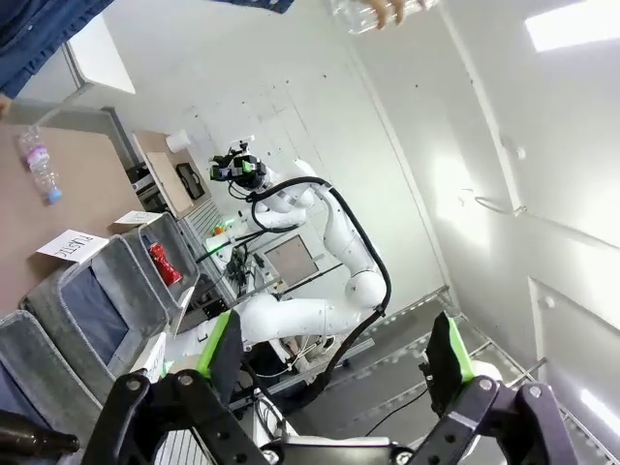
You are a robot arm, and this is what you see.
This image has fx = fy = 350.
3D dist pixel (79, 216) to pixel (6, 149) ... 0.23 m
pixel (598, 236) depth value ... 1.29 m
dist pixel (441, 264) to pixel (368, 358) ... 1.21 m
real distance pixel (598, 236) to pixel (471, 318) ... 2.14 m
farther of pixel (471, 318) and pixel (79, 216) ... Pixel (471, 318)
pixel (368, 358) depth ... 3.41 m
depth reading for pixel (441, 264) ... 3.39 m
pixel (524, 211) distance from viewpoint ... 1.82 m
